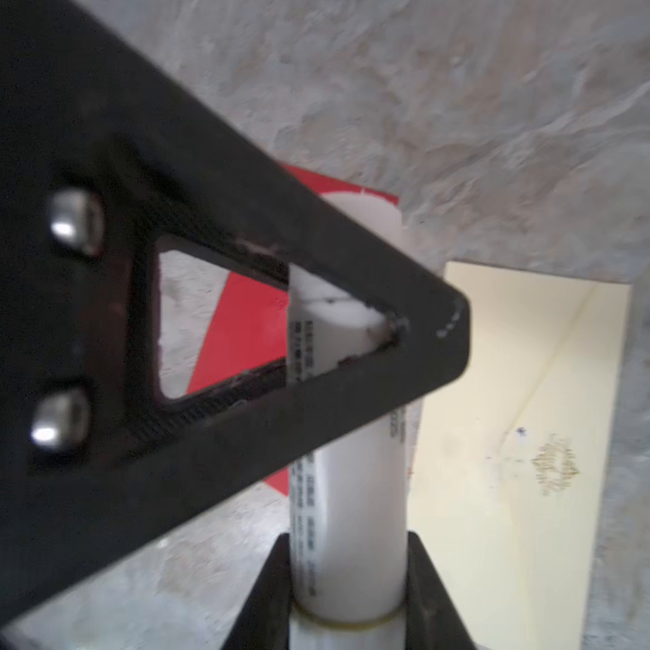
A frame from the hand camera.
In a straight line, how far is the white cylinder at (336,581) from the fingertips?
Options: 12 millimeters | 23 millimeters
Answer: 23 millimeters
